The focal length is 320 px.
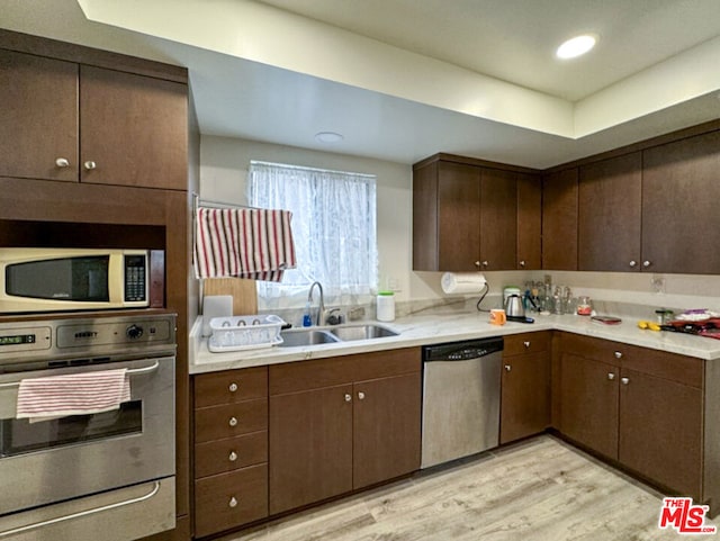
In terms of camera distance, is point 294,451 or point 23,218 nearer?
point 23,218

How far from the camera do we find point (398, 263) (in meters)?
2.70

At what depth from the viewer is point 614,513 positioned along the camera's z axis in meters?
1.72

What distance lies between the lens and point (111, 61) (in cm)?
127

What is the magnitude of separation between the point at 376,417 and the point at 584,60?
2.22 meters

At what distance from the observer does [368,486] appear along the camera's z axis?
73.5 inches

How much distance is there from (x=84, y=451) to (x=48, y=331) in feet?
1.60

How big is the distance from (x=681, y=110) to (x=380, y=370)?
215cm

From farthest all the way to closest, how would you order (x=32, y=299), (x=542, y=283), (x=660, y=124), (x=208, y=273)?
(x=542, y=283)
(x=660, y=124)
(x=208, y=273)
(x=32, y=299)

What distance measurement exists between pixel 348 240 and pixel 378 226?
1.04ft

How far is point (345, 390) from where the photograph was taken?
1752 mm

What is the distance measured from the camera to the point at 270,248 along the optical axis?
5.54 ft

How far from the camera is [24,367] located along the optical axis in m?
1.16

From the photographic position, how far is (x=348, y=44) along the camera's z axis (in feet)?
4.80

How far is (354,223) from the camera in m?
2.49

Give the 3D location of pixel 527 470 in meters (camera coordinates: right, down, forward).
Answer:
(1.08, 1.29, 2.08)

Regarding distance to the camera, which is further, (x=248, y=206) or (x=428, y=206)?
(x=428, y=206)

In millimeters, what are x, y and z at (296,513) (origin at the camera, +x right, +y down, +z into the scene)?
(-339, 1295, 1721)

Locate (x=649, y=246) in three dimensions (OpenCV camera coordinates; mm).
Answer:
(1966, -160, 2191)

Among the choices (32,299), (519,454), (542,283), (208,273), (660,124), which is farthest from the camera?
(542,283)

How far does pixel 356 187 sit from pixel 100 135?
158 cm

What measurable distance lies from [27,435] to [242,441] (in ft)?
2.55
